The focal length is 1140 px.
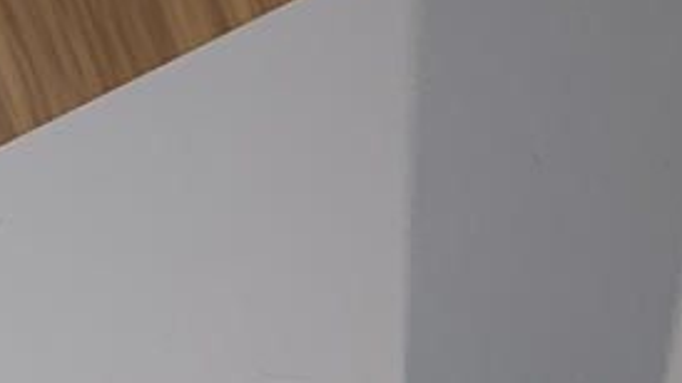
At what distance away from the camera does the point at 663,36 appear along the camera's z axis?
298mm

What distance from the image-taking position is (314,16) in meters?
0.298

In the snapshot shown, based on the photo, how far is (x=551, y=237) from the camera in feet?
1.019

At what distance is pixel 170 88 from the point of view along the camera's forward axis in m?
0.303

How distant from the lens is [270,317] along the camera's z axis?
0.317 meters

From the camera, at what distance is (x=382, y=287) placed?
0.314 m

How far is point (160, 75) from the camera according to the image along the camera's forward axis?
303 mm
